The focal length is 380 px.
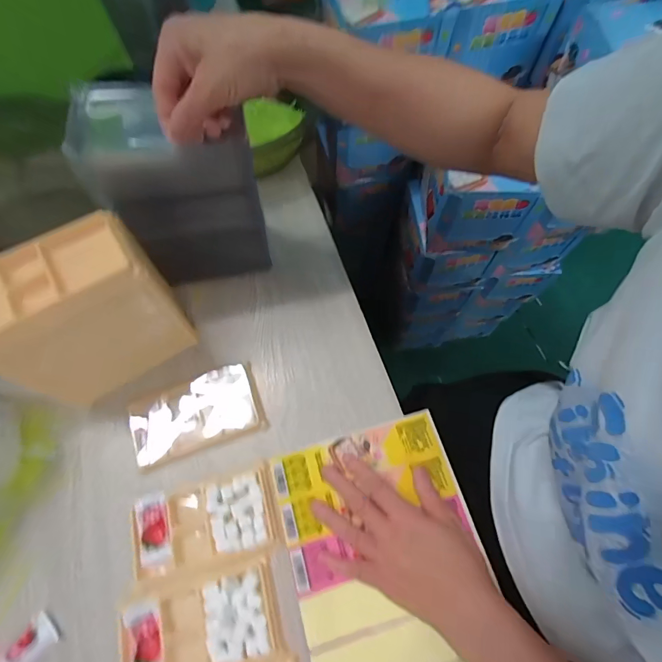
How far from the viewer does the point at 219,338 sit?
444mm

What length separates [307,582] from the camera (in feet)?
1.122

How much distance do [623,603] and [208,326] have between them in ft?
1.374

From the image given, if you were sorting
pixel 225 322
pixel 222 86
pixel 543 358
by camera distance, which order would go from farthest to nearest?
pixel 543 358, pixel 225 322, pixel 222 86

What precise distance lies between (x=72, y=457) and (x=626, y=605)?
471 mm

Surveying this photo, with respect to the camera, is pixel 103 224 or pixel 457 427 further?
pixel 457 427

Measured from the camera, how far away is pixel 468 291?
0.759 metres

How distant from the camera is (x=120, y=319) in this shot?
13.22 inches

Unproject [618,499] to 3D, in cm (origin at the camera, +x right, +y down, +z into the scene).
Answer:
(15.9, 9.3, 20.9)

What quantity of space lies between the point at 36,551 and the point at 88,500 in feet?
0.188

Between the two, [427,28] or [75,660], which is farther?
[427,28]

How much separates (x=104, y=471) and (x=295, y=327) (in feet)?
0.819

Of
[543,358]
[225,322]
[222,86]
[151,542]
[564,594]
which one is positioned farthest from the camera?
[543,358]

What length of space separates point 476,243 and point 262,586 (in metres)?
0.543

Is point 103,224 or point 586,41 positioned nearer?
point 103,224

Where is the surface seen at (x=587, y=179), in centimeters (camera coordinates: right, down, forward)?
(17.8, -10.5, 26.2)

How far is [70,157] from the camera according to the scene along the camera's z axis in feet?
0.977

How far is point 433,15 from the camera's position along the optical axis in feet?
1.557

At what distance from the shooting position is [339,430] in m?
0.397

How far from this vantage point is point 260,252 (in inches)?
17.18

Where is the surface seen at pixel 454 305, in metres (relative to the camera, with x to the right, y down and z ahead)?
(0.267, -0.056, 0.819)

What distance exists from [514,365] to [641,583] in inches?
38.66

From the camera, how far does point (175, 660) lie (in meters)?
0.316
